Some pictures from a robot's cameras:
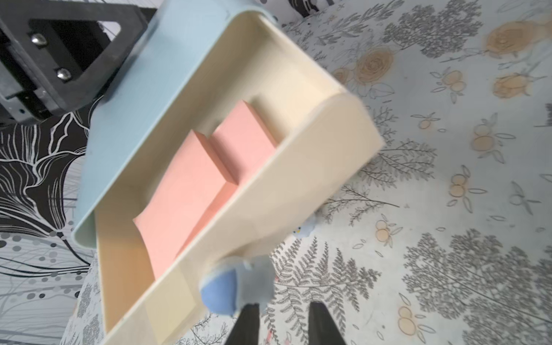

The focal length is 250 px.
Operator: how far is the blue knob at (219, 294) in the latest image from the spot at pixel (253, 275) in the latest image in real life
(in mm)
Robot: 16
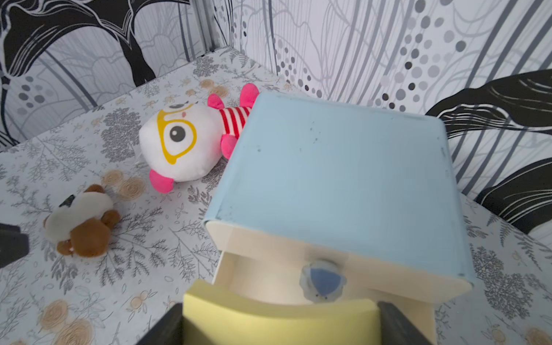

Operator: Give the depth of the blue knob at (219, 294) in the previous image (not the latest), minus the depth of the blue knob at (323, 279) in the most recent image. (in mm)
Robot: -48
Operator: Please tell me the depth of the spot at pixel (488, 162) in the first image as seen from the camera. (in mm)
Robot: 168
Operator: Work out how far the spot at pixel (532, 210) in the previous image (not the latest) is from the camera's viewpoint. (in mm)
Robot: 147
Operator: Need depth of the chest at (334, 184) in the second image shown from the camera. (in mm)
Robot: 171
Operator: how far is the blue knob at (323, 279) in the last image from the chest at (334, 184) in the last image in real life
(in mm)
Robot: 59
